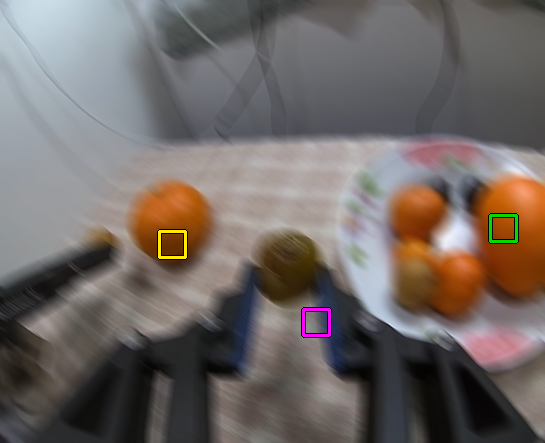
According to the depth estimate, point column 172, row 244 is 0.195 m from the camera.
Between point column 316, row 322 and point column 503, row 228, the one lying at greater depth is point column 316, row 322.
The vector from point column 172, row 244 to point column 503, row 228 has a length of 0.226 m.
